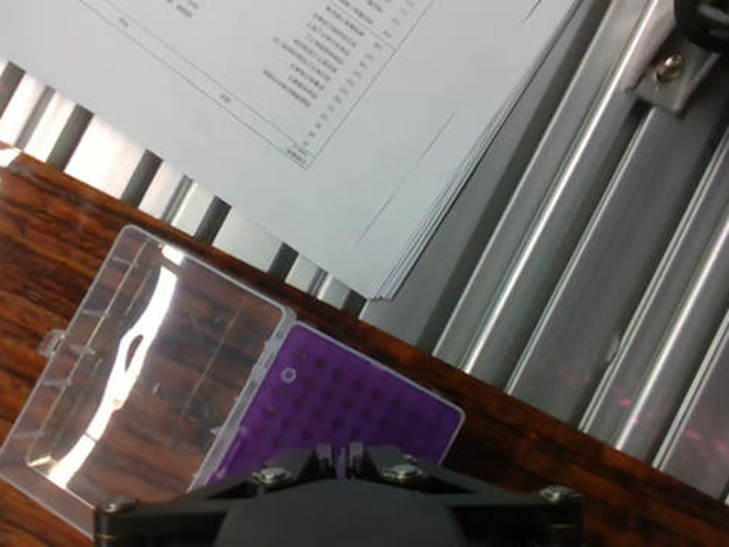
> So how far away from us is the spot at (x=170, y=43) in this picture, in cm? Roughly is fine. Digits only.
33
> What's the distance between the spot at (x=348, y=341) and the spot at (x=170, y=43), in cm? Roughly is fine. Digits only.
17
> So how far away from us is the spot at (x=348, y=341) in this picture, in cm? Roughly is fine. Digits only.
33
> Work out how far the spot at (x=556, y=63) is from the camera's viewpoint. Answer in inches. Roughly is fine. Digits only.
13
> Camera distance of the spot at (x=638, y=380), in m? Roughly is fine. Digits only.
0.33
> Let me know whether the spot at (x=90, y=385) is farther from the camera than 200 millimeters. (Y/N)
Y
